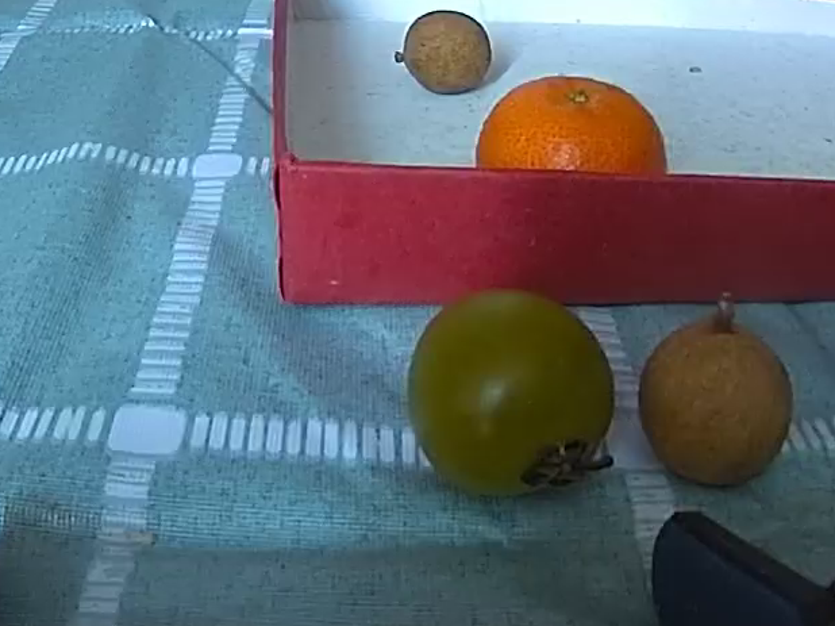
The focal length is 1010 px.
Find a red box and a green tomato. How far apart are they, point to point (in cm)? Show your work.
Red box: at (811, 42), depth ≈ 35.9 cm
Green tomato: at (511, 383), depth ≈ 15.3 cm
Difference across the image ≈ 19.9 cm
Depth difference = 35.9 - 15.3 = 20.6 cm
Straight-line distance = √(difference across the image² + depth difference²) = √(19.9² + 20.6²) = 28.6 cm
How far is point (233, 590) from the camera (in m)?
0.152
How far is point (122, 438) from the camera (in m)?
0.180
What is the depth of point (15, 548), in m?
0.157
